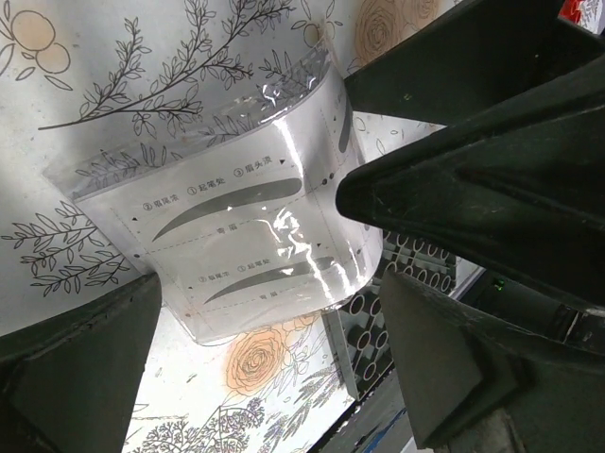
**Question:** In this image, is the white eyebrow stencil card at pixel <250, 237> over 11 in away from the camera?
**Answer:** No.

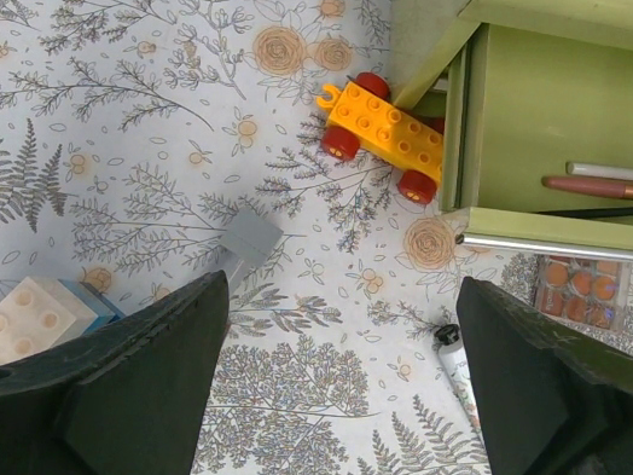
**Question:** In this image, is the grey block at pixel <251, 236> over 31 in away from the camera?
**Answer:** No.

